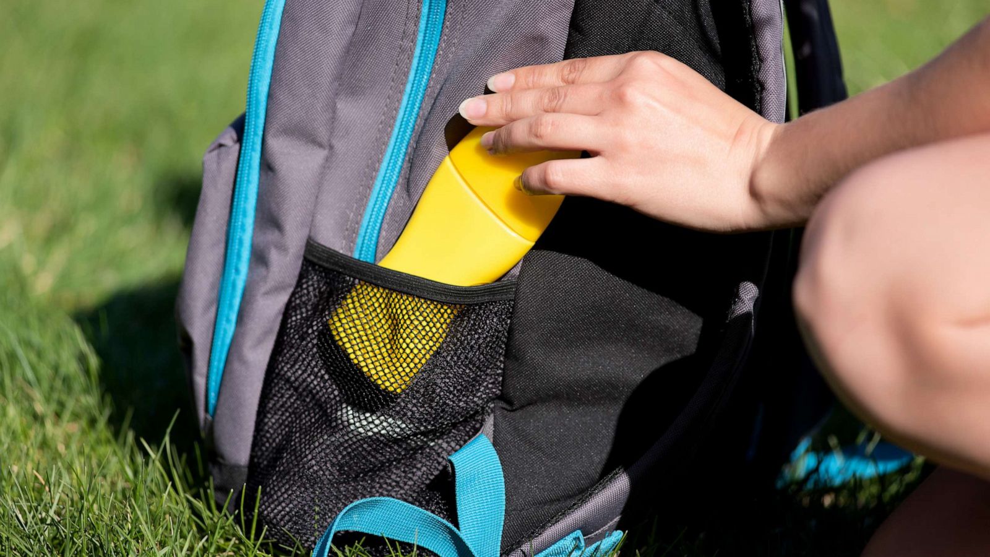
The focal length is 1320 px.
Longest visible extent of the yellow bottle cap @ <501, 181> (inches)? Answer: Estimated 2.6 in.
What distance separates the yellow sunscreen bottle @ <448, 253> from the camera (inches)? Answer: About 28.8 in from the camera.
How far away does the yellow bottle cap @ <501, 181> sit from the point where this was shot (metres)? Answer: Maybe 0.721 m.
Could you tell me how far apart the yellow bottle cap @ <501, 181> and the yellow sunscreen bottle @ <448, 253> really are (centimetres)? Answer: Around 5.0 cm, point to point.
